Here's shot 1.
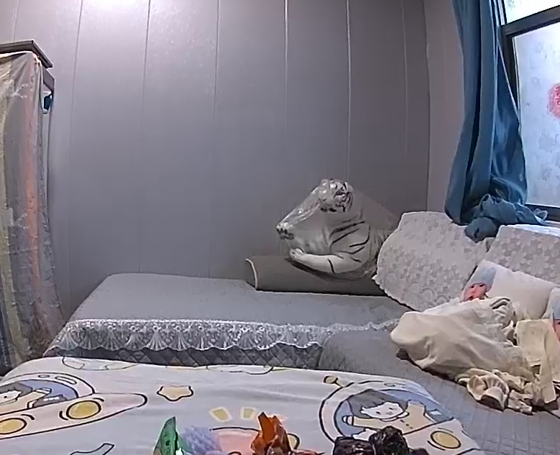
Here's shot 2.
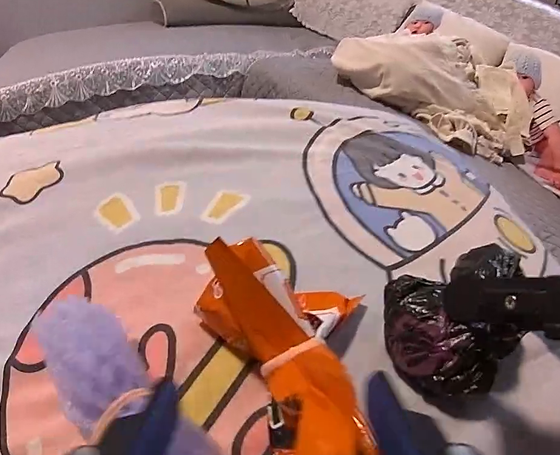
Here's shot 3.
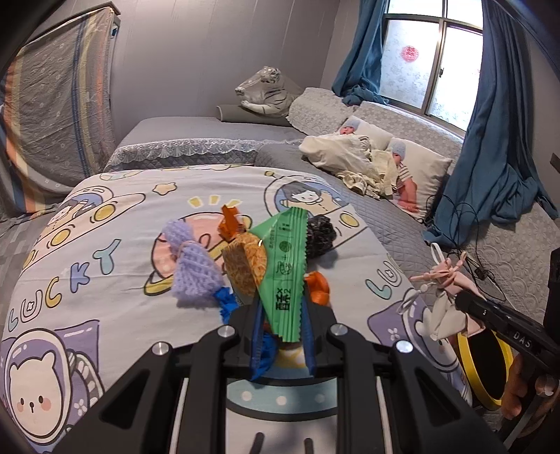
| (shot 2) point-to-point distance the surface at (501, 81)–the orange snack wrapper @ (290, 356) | 1.0m |
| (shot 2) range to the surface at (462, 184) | 0.3m |
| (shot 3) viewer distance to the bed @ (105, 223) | 0.3m |
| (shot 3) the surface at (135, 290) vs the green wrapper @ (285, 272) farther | The surface at (135, 290) |
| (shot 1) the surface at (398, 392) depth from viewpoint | 0.7m |
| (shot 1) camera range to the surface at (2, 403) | 0.5m |
